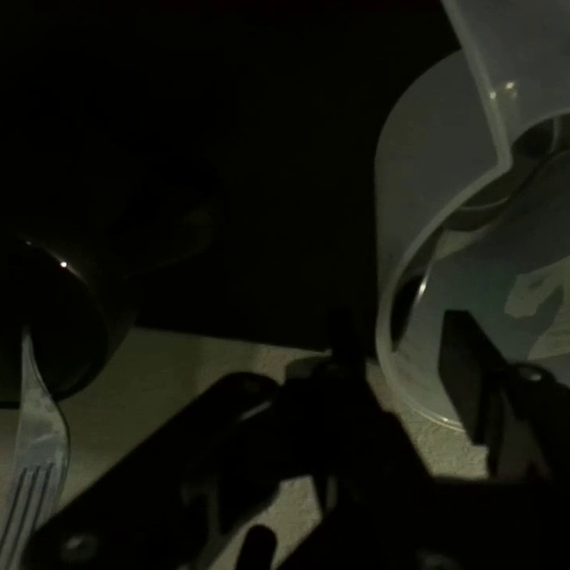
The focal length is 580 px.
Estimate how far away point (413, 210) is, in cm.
17.4
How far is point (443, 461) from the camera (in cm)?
31.4
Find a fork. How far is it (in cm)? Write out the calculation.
Location: (38, 443)
Opposite edges: (14, 449), (69, 457)
Size in the image = sqrt((69 - 14)**2 + (457 - 449)**2) = 56 px
Physical size ~ 2.0 cm
Distance from the camera = focal length * physical size / size in the image = 580 * 2.0 / 56 = 20.7 cm
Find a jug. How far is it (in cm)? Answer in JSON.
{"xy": [414, 159], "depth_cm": 19.7}
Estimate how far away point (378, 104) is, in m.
0.258
